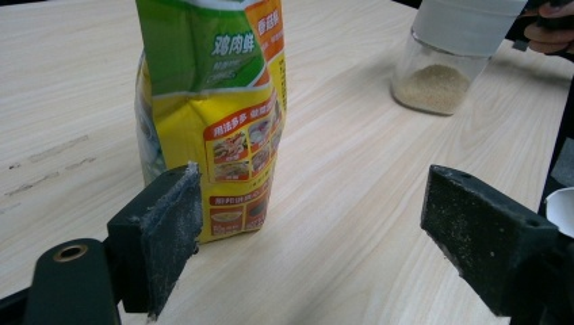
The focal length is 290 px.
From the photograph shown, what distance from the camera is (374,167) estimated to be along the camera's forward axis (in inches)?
9.49

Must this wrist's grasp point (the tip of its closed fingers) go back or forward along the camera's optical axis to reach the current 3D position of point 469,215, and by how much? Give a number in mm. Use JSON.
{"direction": "back", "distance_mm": 36}

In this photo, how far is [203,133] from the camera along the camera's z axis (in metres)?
0.108

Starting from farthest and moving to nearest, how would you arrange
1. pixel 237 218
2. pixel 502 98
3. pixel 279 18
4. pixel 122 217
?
1. pixel 502 98
2. pixel 237 218
3. pixel 279 18
4. pixel 122 217

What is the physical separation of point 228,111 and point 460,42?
0.792 feet

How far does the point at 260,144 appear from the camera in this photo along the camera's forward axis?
132mm

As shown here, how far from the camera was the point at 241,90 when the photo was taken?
0.351 feet

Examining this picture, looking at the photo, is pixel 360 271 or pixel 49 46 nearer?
pixel 360 271

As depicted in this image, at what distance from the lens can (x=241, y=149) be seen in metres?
0.124

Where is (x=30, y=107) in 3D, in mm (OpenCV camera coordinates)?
(-214, -46, 243)

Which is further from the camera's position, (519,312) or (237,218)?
(237,218)

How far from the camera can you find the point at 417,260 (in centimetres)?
18.4

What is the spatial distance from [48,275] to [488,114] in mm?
390

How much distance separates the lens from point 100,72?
293 millimetres

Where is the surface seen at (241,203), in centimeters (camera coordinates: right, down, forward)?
(-2.4, 2.1, 15.2)

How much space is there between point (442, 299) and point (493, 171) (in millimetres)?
146

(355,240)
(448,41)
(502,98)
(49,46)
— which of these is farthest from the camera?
(502,98)

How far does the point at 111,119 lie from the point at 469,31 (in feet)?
1.016

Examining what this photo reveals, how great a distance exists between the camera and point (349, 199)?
21.4cm

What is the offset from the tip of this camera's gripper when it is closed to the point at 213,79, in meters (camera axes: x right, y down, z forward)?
(-0.033, -0.034, -0.019)

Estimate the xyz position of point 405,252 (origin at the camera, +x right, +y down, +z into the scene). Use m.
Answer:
(0.076, 0.057, 0.188)

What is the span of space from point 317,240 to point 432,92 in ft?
0.672

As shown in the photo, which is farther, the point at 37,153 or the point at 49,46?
the point at 49,46

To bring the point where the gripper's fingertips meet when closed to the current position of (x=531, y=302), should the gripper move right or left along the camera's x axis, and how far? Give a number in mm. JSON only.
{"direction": "right", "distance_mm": 47}

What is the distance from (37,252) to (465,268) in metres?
0.203

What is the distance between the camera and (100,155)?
0.215 meters

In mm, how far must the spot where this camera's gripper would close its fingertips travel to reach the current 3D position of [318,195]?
102
